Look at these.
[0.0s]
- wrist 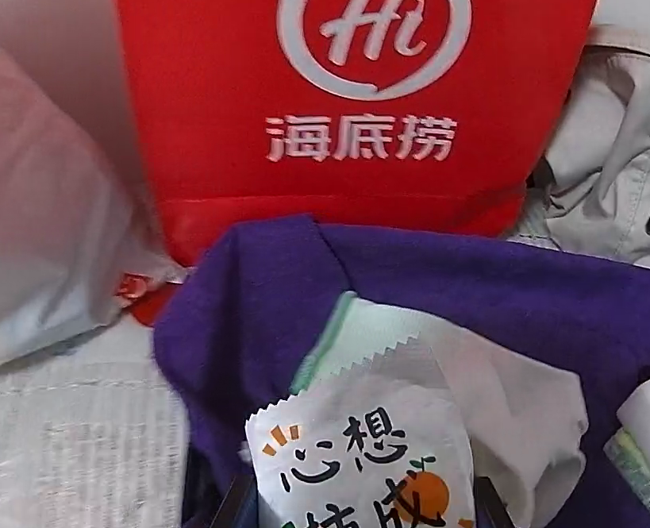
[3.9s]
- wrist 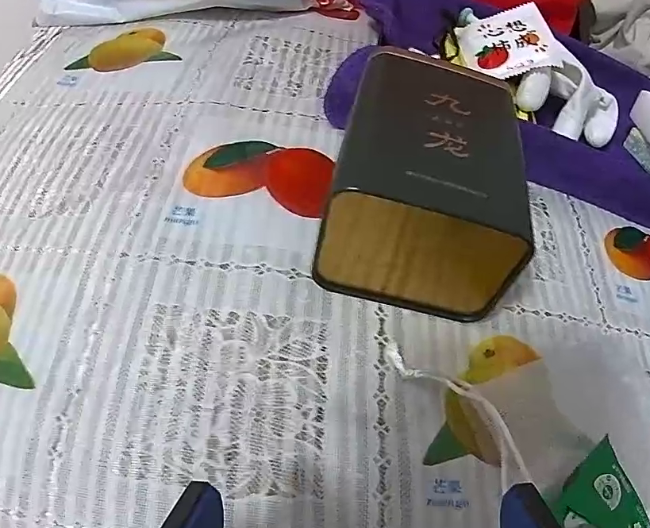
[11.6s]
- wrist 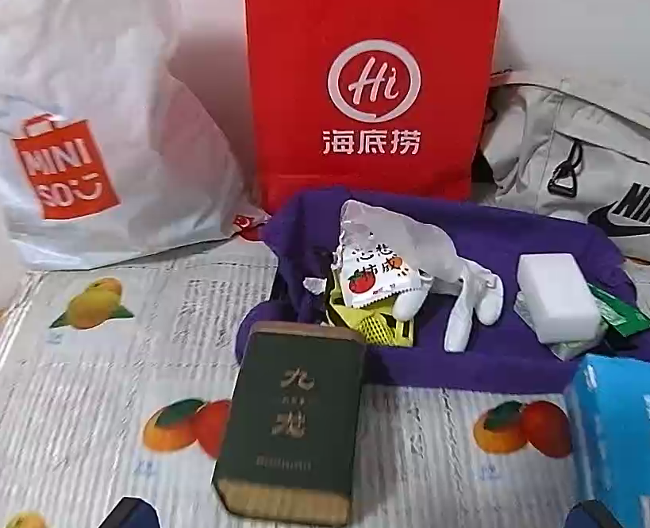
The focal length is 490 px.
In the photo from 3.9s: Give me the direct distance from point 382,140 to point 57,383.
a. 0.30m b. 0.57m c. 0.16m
c. 0.16m
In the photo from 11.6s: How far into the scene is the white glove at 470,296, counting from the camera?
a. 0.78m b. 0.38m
b. 0.38m
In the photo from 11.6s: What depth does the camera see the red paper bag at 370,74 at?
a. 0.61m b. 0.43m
b. 0.43m
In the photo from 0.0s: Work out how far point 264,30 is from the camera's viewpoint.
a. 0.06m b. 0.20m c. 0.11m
b. 0.20m
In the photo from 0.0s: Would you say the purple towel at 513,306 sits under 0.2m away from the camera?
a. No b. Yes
a. No
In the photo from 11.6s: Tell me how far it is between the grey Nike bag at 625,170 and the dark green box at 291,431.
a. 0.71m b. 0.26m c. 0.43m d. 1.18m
c. 0.43m
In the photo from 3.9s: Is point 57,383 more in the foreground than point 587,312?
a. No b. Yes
b. Yes
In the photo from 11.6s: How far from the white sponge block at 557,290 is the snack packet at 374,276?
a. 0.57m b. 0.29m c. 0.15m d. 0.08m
c. 0.15m
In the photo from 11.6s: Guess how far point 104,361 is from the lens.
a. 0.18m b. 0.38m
b. 0.38m
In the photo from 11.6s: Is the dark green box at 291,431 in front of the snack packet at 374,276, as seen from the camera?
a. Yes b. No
a. Yes
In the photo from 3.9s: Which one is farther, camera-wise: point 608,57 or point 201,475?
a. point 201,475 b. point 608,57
b. point 608,57
